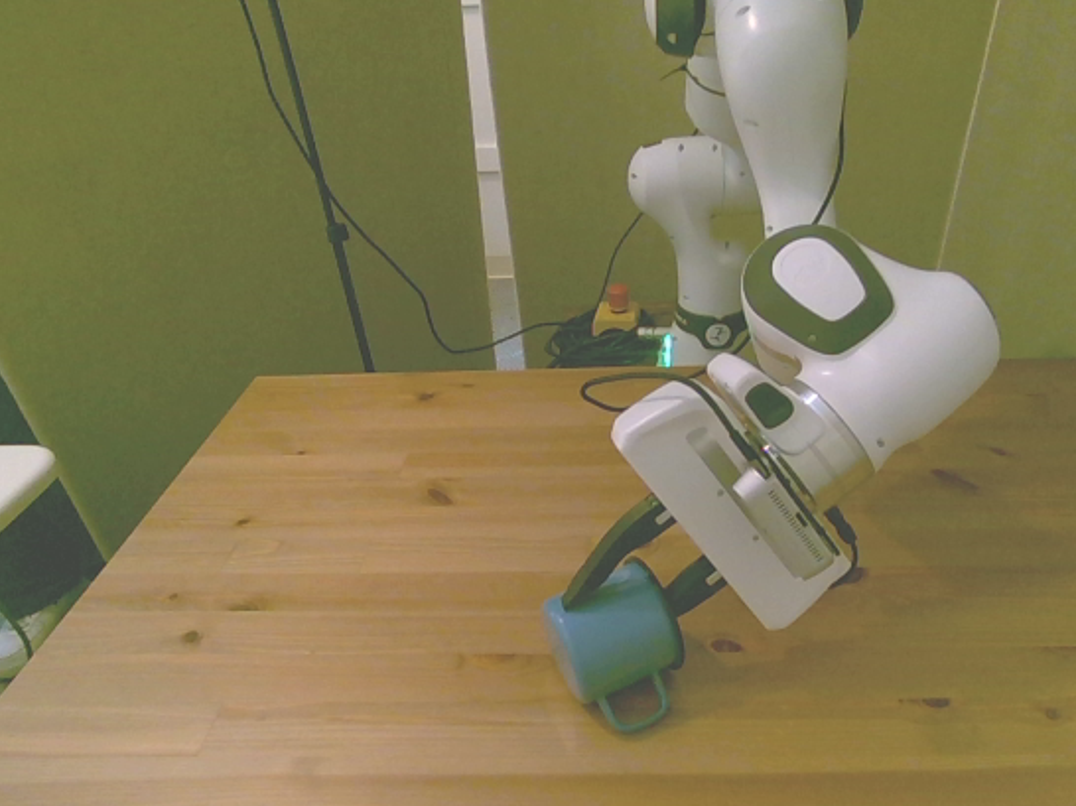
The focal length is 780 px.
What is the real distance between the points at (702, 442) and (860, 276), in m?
0.15
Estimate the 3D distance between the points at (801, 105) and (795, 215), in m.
0.09
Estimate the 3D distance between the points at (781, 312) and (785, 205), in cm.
19.5
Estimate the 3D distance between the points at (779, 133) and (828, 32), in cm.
8.1
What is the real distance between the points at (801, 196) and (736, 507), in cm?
30.5
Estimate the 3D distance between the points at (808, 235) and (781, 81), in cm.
16.2
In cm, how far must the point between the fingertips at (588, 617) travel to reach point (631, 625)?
3.1
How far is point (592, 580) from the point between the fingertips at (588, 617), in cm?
3.7
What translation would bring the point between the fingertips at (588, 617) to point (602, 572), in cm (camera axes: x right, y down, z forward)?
1.0, -3.6, -2.0
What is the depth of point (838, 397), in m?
0.51
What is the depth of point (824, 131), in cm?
64.1
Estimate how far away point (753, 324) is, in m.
0.55
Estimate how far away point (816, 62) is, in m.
0.60
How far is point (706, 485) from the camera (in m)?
0.52
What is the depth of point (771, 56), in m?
0.61
